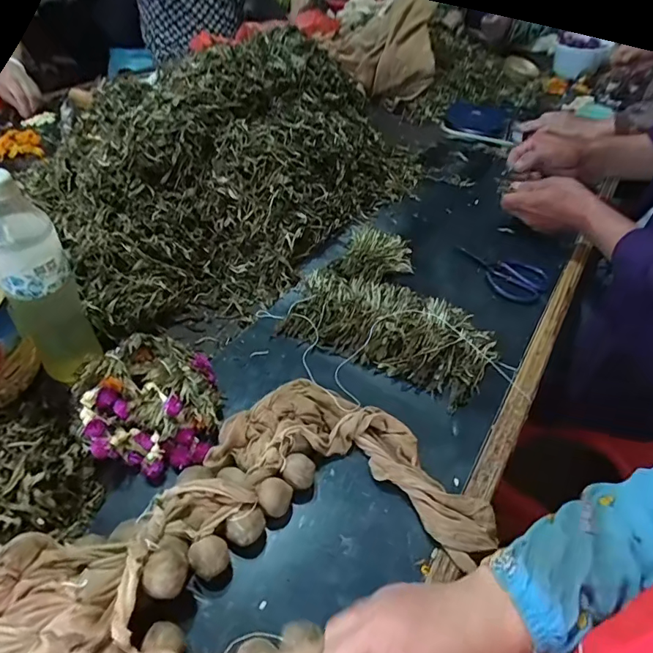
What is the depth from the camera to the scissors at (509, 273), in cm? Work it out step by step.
Edges: (460, 252), (546, 274)
Actual size across the line of sight ~ 13.5 cm
Size in the image = sqrt((546 - 460)**2 + (274 - 252)**2) = 89 px
Focal length ~ 450 px
Depth = focal length * actual size / size in the image = 450 * 13.5 / 89 = 68.3 cm
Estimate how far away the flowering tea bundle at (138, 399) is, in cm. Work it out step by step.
Edges: (75, 403), (222, 403)
Actual size across the line of sight ~ 15.0 cm
Size in the image = 222 - 75 = 147 px
Depth = focal length * actual size / size in the image = 450 * 15.0 / 147 = 45.9 cm
